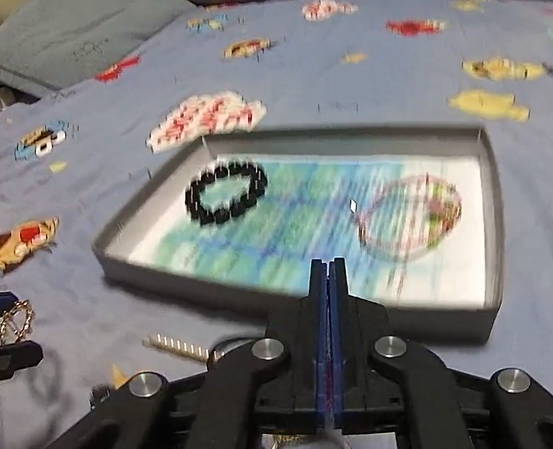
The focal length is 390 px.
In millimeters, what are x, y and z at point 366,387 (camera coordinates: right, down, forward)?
(18, 34, 74)

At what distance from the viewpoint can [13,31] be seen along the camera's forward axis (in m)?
0.76

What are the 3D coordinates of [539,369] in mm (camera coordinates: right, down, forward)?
(137, 84, 164)

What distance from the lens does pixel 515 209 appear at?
0.842 feet

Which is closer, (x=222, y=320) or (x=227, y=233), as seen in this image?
(x=222, y=320)

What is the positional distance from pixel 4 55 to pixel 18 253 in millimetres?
708

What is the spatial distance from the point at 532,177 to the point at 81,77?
0.86 metres

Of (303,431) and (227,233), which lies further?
(227,233)

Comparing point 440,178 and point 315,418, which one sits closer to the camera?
point 315,418

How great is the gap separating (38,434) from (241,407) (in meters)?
0.24

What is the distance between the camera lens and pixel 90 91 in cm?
67.9

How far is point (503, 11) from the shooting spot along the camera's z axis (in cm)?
69.1

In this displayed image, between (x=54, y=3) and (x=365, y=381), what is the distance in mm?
1214

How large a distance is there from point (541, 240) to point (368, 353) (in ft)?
0.72

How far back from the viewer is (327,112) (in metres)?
0.45

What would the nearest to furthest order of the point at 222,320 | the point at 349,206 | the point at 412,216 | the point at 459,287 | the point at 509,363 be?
the point at 509,363
the point at 459,287
the point at 222,320
the point at 412,216
the point at 349,206

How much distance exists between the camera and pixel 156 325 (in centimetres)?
25.9

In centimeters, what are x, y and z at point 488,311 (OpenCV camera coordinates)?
(10.4, 4.6, 17.0)

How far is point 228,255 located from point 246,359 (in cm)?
22.2

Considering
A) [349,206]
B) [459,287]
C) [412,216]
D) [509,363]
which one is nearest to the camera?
[509,363]

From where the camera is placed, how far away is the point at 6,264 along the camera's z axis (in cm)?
34.4

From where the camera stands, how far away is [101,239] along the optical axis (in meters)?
0.30

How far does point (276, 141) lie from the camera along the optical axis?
38.2 centimetres
